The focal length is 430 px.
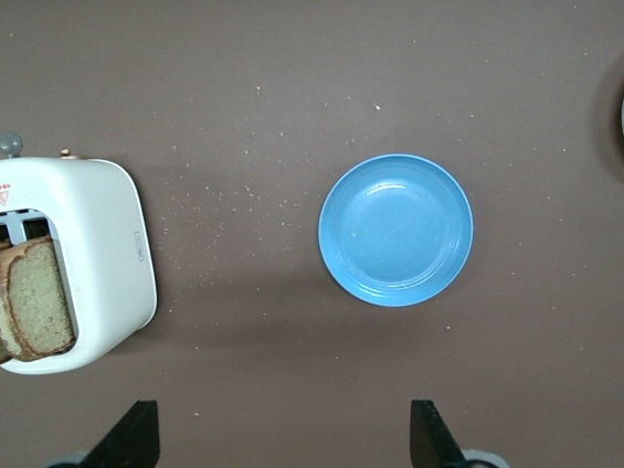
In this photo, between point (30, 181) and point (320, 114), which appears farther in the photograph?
point (320, 114)

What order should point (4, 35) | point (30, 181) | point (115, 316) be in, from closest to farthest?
1. point (30, 181)
2. point (115, 316)
3. point (4, 35)

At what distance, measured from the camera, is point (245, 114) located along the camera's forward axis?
0.56m

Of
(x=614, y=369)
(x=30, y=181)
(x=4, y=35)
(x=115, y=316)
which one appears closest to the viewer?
(x=30, y=181)

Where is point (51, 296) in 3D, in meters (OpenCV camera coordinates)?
(-0.254, 0.061, 0.414)

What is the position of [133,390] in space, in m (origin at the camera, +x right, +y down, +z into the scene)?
(-0.258, 0.225, 0.607)

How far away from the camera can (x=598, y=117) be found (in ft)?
1.81

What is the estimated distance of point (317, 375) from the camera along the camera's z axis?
0.60 metres

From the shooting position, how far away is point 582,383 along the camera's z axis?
1.960 ft

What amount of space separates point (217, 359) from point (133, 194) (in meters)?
0.25

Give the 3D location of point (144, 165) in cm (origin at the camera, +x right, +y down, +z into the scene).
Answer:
(-22.2, -9.1, 56.7)

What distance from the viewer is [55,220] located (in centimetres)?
41.5

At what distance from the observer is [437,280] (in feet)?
1.84

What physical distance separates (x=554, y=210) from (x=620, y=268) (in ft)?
0.41

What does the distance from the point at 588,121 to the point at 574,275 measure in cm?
20.3

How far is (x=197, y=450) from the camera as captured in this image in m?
0.62

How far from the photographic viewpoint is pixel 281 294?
0.59m

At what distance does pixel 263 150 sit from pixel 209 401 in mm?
363

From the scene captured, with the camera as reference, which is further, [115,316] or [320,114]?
[320,114]

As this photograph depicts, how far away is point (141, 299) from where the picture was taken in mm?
531

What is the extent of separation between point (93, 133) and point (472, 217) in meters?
0.51

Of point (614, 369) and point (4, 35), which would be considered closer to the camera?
point (4, 35)

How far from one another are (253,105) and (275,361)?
349mm
